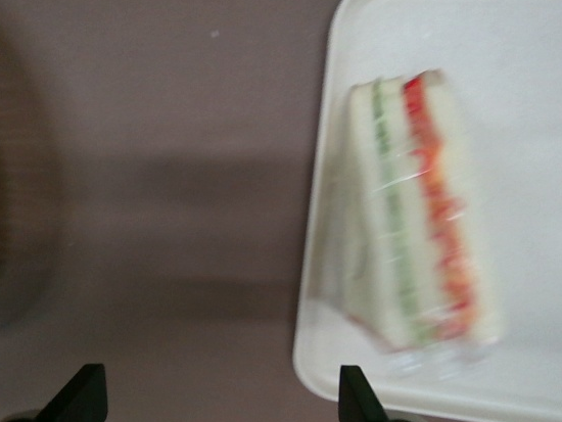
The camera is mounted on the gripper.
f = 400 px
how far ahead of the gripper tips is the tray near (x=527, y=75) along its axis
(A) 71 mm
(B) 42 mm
(A) 71 mm
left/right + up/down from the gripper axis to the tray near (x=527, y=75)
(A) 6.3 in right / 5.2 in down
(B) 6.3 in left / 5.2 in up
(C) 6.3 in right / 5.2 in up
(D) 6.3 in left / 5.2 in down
(C) 6.3 in right / 5.2 in up
